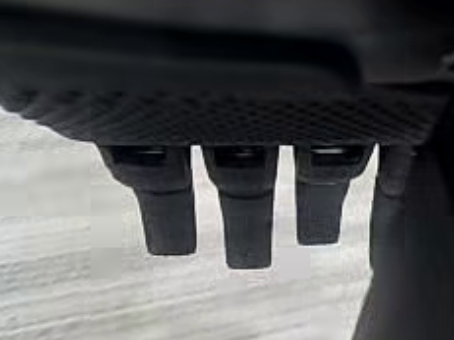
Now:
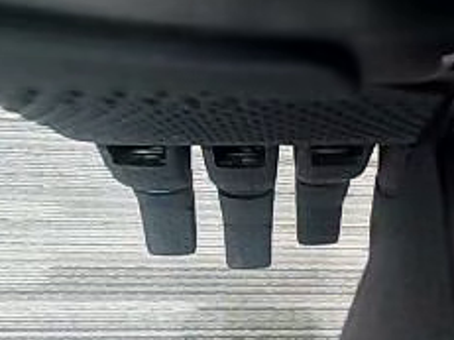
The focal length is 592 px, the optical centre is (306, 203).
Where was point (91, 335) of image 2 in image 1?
out of view
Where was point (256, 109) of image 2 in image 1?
on the gripper
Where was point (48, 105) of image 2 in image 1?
on the gripper
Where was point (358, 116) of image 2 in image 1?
on the gripper
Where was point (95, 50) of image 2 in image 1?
on the gripper
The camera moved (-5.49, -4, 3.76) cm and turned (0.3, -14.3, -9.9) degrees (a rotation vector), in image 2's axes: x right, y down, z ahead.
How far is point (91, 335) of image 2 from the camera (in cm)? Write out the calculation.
Match in image 1: out of view, so can't triangulate
Estimated depth ≈ 54.6 cm
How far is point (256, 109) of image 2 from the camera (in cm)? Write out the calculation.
Match in image 1: it moves with the camera, so can't triangulate
Estimated depth ≈ 8.0 cm
